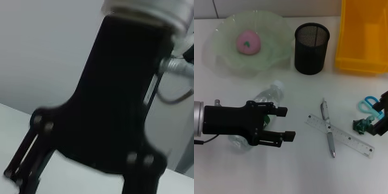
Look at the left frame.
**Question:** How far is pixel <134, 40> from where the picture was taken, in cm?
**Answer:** The camera is 35.4 cm from pixel <134, 40>.

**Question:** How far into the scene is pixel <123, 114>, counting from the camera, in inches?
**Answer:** Looks like 13.9 in.

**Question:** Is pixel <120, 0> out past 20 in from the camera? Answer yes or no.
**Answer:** No

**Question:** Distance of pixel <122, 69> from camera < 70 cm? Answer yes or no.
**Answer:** Yes

